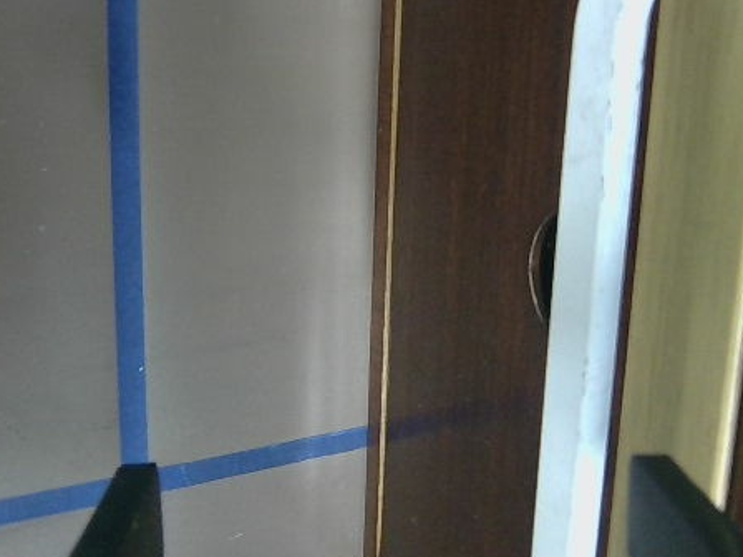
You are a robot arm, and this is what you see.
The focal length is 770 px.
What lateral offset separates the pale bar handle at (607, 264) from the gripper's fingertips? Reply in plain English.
The horizontal offset in the image from the tool tip to the pale bar handle at (607, 264) is 0.042 metres to the right.
